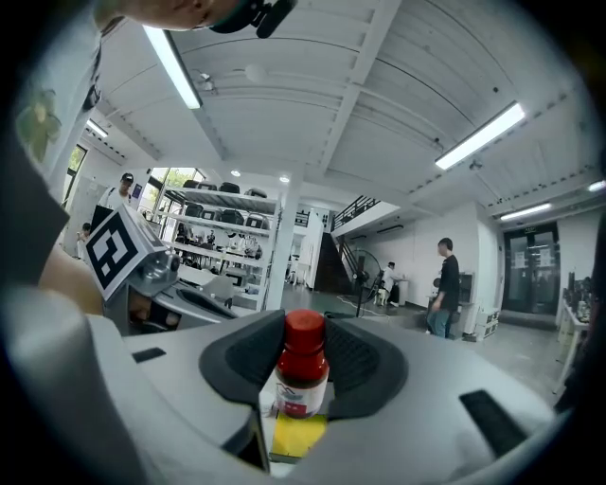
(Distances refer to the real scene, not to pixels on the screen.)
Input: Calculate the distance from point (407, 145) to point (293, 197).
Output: Around 1.96 m.
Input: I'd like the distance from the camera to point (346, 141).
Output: Somewhere near 1.77 m.
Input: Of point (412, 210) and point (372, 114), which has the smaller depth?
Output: That would be point (372, 114).
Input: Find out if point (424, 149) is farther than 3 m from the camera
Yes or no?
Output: No
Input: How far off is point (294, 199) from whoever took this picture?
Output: 2.45 m, roughly.
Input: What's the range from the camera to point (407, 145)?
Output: The camera is 1.51 m from point (407, 145).
